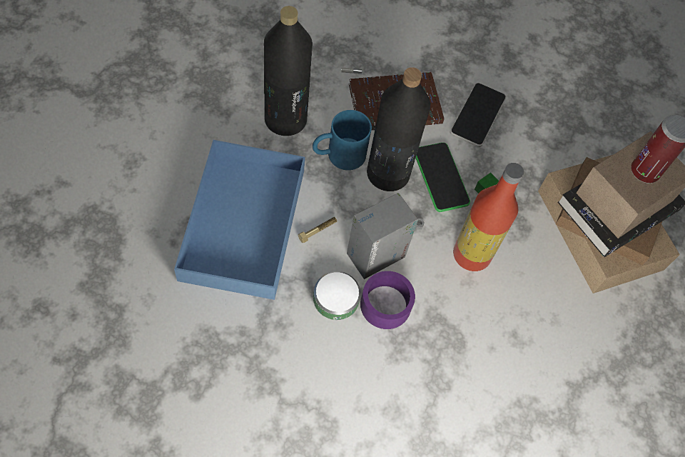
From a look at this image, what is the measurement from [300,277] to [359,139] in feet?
1.065

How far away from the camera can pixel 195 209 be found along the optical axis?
1.497m

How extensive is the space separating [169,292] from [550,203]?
755 mm

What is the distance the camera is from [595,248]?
4.906ft

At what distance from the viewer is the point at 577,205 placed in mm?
1464

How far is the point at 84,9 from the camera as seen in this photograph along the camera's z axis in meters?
1.753

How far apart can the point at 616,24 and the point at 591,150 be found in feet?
1.211

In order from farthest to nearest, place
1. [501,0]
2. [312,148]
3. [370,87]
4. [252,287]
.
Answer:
1. [501,0]
2. [370,87]
3. [312,148]
4. [252,287]

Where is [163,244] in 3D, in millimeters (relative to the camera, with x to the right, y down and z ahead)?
(-334, 30, 1505)

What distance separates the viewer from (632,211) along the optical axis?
136.6cm

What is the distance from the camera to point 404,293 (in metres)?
1.484

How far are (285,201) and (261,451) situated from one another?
1.575ft

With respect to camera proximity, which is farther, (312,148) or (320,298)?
(312,148)

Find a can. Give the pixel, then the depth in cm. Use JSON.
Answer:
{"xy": [660, 150], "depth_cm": 130.7}

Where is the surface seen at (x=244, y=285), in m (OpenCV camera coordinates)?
(-0.175, 0.101, 1.436)

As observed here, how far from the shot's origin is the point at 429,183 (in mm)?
1606

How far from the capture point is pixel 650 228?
1.481 meters

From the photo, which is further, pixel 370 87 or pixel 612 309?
pixel 370 87
